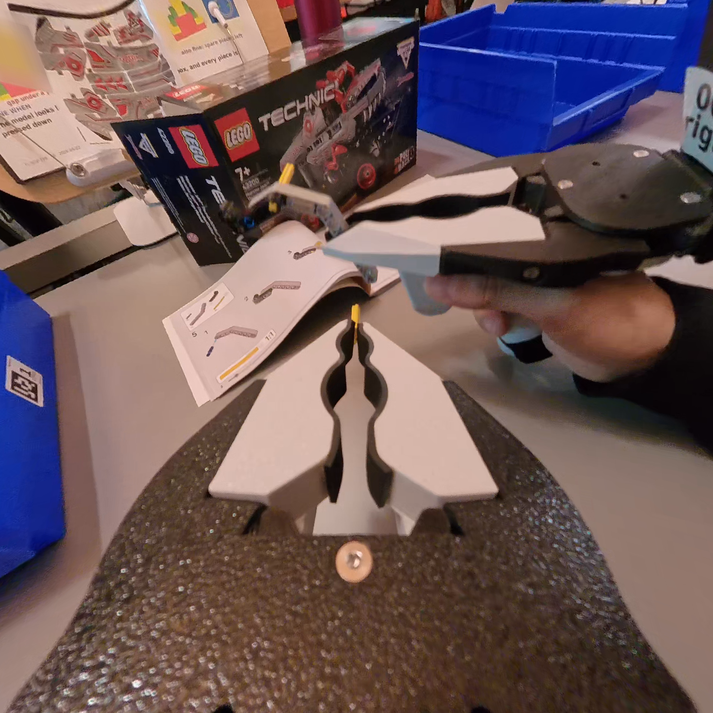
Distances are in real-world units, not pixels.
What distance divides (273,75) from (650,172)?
0.932ft

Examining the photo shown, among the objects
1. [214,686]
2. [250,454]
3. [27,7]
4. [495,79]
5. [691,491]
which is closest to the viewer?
[214,686]

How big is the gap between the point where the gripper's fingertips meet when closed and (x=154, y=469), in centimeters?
18.7

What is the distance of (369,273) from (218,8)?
363 mm

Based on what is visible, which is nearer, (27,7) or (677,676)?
(677,676)

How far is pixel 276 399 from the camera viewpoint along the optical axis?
0.089 m

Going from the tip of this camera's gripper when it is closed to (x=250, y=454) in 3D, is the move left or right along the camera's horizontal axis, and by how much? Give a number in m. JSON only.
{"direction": "left", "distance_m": 0.026}

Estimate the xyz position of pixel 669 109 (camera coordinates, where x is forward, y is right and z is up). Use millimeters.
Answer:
(419, 439, 346)

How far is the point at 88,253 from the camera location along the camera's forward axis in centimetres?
40.5

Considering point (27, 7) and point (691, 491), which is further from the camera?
point (27, 7)

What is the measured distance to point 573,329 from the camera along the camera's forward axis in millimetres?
139

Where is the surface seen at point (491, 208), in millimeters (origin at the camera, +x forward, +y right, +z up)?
(138, 62, 68)

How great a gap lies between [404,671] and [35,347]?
1.285 feet

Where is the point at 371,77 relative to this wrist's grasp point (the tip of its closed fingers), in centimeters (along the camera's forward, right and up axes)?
(15.4, 1.6, 27.2)

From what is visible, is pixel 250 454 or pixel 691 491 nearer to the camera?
pixel 250 454

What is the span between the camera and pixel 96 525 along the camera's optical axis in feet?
0.656

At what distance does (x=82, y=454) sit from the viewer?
232mm

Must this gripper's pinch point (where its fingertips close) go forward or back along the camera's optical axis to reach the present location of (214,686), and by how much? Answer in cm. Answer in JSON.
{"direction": "back", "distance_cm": 11.5}

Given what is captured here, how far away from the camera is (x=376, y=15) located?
166.3cm

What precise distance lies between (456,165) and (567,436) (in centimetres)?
38.0

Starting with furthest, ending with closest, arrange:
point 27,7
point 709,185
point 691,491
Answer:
point 27,7, point 691,491, point 709,185

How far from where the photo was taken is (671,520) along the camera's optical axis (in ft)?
0.525

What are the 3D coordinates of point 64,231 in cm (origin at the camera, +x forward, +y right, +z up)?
(45.4, -44.4, 19.0)

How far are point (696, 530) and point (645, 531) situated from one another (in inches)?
0.95

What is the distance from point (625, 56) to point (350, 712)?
0.662m

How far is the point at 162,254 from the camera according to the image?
0.380 m

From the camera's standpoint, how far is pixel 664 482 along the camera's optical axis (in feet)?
0.558
